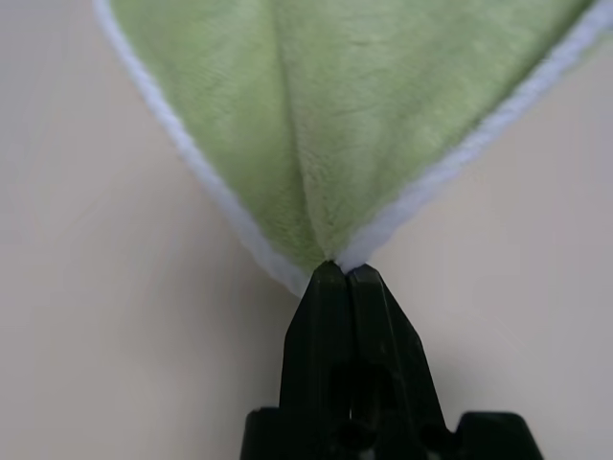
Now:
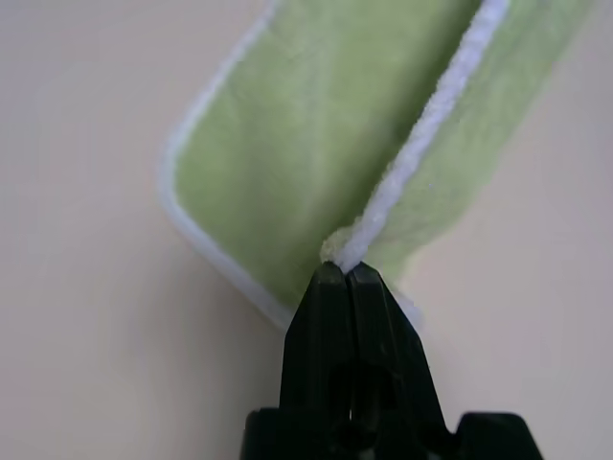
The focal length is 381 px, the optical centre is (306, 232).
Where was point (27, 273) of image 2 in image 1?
[41, 159]
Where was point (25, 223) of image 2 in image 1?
[42, 105]
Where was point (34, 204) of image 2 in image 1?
[53, 85]
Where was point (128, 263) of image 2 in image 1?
[150, 159]
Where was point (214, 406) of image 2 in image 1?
[229, 324]
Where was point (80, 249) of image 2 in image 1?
[99, 139]
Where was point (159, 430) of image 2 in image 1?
[168, 341]
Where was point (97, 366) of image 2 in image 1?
[107, 266]
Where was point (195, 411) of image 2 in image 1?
[208, 326]
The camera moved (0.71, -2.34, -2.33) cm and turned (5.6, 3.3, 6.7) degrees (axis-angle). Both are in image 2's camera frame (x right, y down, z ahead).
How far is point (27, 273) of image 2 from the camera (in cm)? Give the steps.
In image 1: (41, 159)
Lens distortion: small
Corrected for the turn = (41, 159) rotated by (-5.6, -3.3, -6.7) degrees = (5, 228)
Parallax in y = 228 - 273 = -45 px
Pixels from centre = 228 - 232 = -4 px
Depth = (focal length × move down - pixels from centre × move ahead) / parallax = (381 × (-2.34) - (-4) × (-2.33)) / (-45) = (-891.54 - 9.32) / (-45) = -900.86 / (-45) = 20.0 cm
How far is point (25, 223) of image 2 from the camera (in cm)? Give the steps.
In image 1: (42, 105)
Lens distortion: small
Corrected for the turn = (42, 105) rotated by (-5.6, -3.3, -6.7) degrees = (4, 174)
Parallax in y = 174 - 223 = -49 px
Pixels from centre = 174 - 232 = -58 px
Depth = (focal length × move down - pixels from centre × move ahead) / parallax = (381 × (-2.34) - (-58) × (-2.33)) / (-49) = (-891.54 - 135.14) / (-49) = -1026.68 / (-49) = 21.0 cm
